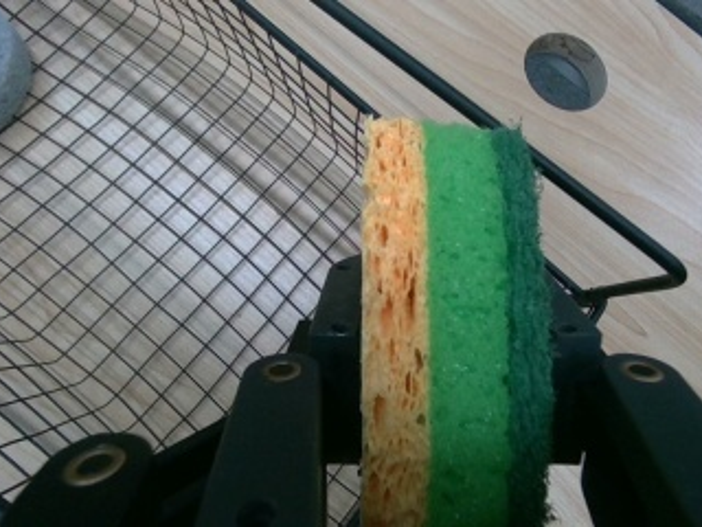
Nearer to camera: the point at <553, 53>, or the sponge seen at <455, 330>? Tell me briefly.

The sponge seen at <455, 330> sits closer.

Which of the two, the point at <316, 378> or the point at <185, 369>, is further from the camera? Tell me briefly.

The point at <185, 369> is more distant.

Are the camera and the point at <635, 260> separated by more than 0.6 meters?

No

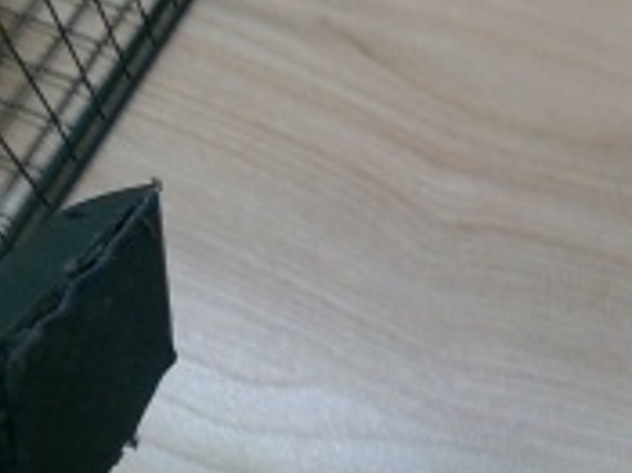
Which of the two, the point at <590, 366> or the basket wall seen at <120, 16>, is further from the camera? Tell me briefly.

The basket wall seen at <120, 16> is more distant.

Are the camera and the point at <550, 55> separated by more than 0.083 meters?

Yes

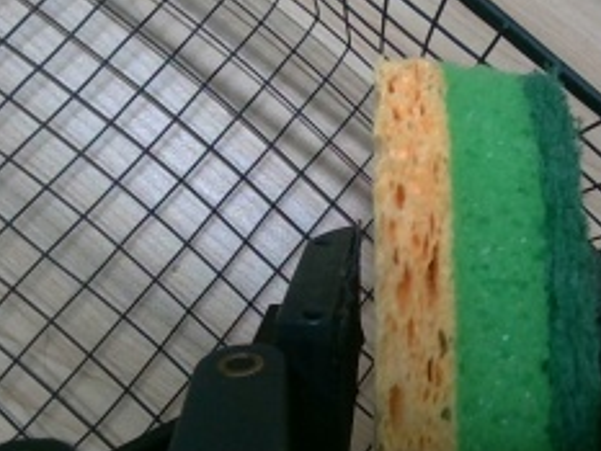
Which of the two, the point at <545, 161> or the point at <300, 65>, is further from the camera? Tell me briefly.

The point at <300, 65> is more distant.

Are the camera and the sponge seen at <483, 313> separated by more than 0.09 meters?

No

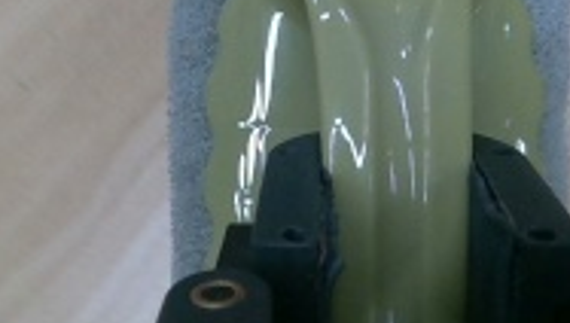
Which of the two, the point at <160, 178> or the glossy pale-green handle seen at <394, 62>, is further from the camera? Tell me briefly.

The point at <160, 178> is more distant.

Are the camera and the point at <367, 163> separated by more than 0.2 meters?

No

